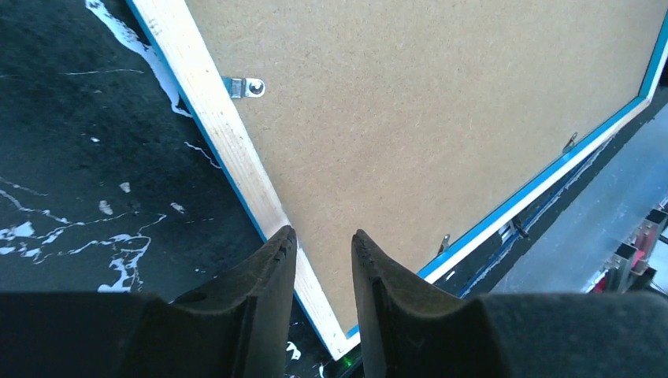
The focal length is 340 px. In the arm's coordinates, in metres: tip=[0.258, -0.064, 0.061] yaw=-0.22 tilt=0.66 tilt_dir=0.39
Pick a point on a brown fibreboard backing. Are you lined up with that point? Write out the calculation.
Brown fibreboard backing: at (432, 96)
Going straight down, the gripper lands at: (282, 194)
Gap right in the image ≈ 0.103 m
Gap up in the image ≈ 0.038 m
Image right, in the arm's axes = (cos(yaw), sin(yaw)) = (cos(-0.22), sin(-0.22)) = (0.976, -0.218)
Image up, in the arm's axes = (-sin(yaw), cos(yaw)) = (0.218, 0.976)
Move = gap right × image right + gap up × image up = 0.103 × (0.976, -0.218) + 0.038 × (0.218, 0.976) = (0.109, 0.015) m
New position = tip + move = (0.258, -0.064) + (0.109, 0.015) = (0.367, -0.049) m
Length of the move = √(0.109² + 0.015²) = 0.110 m
Lined up (within 0.02 m)? 0.110 ≥ 0.02, so no
